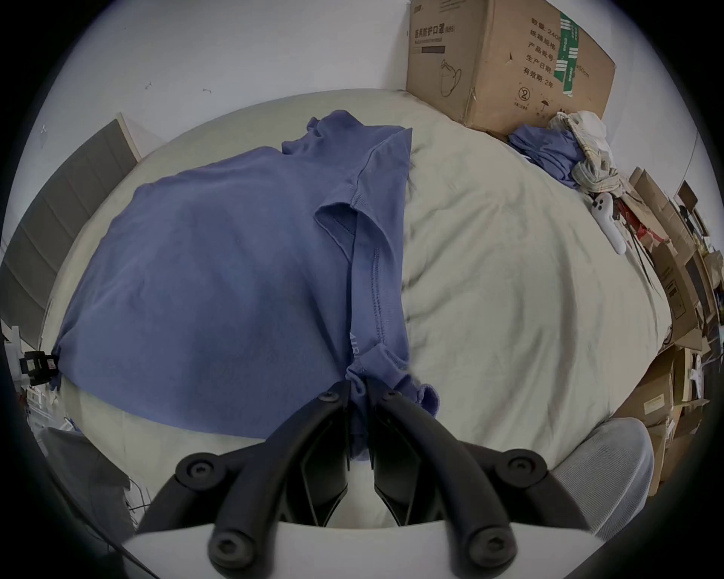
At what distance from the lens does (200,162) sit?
12.02 inches

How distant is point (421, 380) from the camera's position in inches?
4.64

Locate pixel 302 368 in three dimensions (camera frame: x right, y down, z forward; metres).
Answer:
(-0.037, 0.048, 0.123)

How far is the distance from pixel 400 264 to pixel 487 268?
7.7 cm

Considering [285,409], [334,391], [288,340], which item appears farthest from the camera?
[288,340]

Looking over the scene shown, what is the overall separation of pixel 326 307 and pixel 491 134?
58.6 cm

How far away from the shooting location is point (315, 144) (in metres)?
0.244

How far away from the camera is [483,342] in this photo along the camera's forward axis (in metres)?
0.128

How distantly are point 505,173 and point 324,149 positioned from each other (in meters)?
0.273

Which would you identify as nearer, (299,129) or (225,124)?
(299,129)

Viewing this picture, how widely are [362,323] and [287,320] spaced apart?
5.1 cm

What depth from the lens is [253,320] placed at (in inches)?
5.39

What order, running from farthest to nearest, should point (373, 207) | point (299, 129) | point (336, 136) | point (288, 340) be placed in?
point (299, 129) > point (336, 136) > point (373, 207) > point (288, 340)

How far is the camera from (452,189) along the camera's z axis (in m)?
0.216

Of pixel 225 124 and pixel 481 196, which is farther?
pixel 225 124

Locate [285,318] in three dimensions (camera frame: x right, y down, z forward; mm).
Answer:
(-52, 19, 138)

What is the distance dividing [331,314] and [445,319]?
77 mm

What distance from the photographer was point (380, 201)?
171 millimetres

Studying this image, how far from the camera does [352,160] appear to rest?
0.727ft

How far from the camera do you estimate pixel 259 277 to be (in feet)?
0.497

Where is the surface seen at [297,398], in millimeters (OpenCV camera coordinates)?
(-39, 65, 114)

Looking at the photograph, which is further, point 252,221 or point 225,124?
point 225,124

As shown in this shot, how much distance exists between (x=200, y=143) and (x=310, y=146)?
18.93 inches
